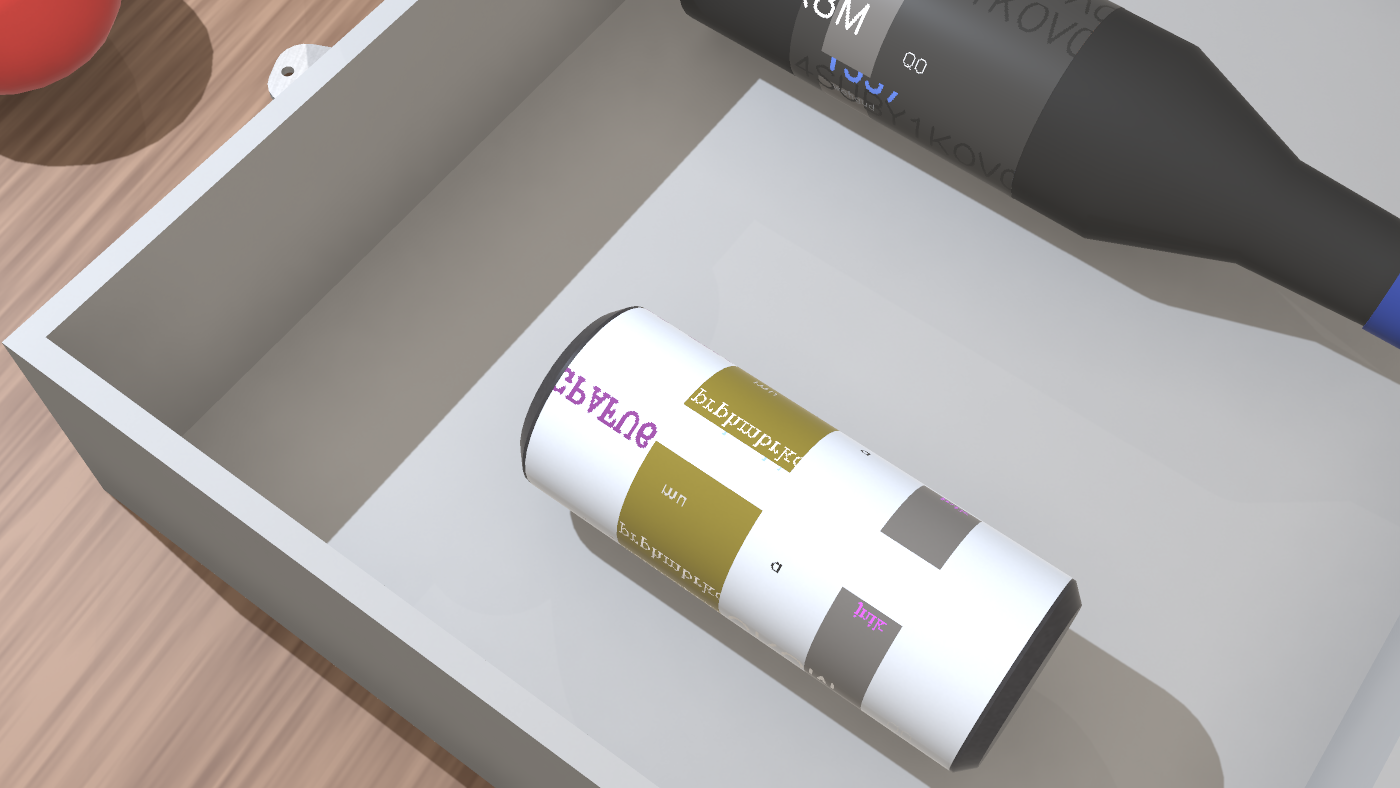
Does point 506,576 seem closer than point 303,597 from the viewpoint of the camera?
No

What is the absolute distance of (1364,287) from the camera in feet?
1.371

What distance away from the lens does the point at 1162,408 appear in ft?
1.450

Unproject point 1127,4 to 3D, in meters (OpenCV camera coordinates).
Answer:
(0.137, -0.125, 0.515)

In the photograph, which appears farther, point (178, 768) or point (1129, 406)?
point (1129, 406)

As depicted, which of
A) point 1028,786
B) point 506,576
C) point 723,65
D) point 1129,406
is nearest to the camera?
point 1028,786

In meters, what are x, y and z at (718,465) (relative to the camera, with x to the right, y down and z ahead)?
(0.004, 0.017, 0.373)

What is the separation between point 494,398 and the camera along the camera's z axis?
1.445 ft

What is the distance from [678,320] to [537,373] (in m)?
0.043

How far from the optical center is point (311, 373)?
0.444 m

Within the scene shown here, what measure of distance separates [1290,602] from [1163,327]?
0.281ft

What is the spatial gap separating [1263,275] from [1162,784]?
141 millimetres

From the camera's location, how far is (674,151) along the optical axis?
1.586 feet

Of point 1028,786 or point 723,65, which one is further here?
point 723,65

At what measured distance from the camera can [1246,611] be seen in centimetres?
41.3

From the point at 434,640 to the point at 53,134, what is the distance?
9.74 inches

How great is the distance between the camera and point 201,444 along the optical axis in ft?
1.418

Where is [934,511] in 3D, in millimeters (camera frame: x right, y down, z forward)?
(54, 27, 371)

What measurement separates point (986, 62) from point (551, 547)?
17.4 cm

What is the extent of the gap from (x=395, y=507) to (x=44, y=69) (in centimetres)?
17.2

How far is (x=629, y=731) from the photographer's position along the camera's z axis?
1.295 ft

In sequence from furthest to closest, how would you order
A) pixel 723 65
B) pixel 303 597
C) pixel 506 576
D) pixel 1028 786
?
1. pixel 723 65
2. pixel 506 576
3. pixel 1028 786
4. pixel 303 597

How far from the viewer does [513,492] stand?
0.426 meters
